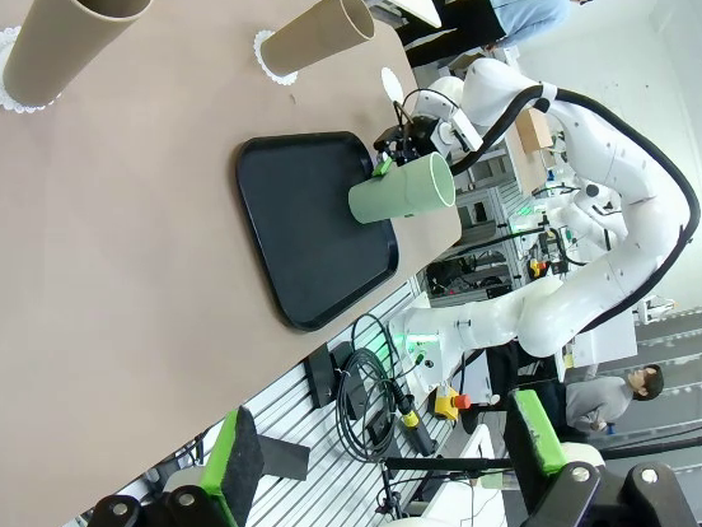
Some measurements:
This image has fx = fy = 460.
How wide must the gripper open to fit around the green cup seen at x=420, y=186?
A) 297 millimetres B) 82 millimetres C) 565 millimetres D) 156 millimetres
B) 82 millimetres
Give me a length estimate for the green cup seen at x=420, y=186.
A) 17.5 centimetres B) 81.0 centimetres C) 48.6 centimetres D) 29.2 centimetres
A) 17.5 centimetres
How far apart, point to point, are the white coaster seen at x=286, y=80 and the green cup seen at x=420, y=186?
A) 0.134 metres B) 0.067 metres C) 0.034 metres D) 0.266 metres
D) 0.266 metres
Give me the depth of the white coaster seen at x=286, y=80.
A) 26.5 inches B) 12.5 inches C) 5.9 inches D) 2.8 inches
A) 26.5 inches
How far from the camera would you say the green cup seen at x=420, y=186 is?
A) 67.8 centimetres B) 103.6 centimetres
A) 67.8 centimetres
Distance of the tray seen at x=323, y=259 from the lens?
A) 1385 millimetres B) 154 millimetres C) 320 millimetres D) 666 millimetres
D) 666 millimetres
